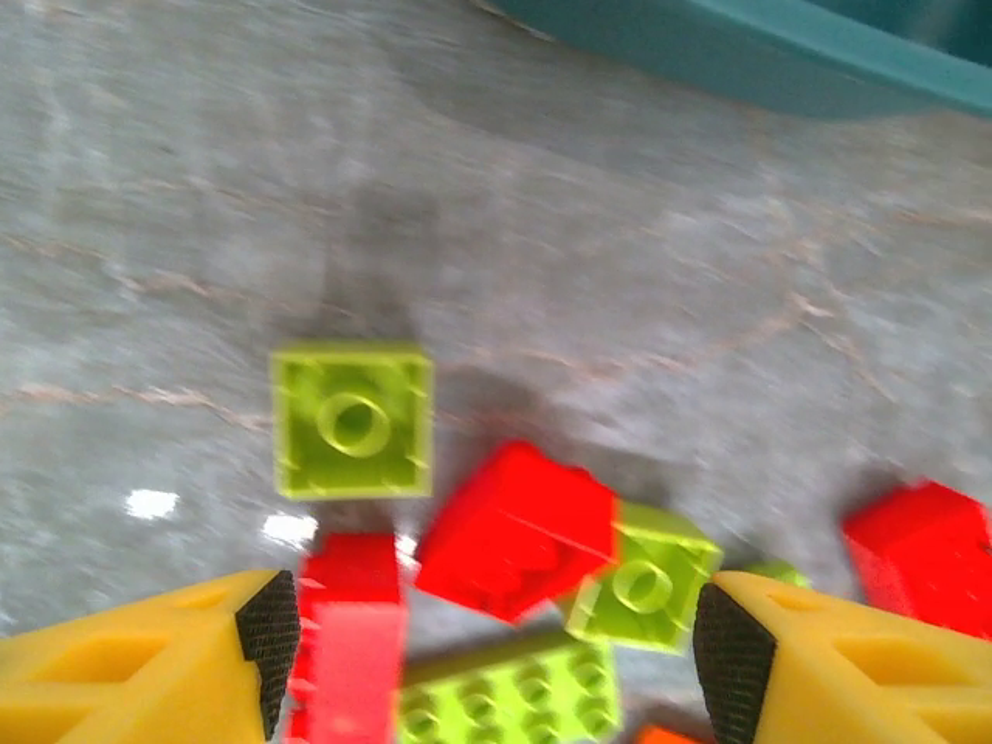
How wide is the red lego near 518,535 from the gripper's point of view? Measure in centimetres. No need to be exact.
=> About 4 centimetres.
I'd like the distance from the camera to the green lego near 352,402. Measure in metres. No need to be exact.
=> The camera is 0.13 metres from the green lego near 352,402.
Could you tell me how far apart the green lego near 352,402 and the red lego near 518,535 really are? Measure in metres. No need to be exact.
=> They're about 0.05 metres apart.
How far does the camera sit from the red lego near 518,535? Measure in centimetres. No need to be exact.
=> That's 14 centimetres.
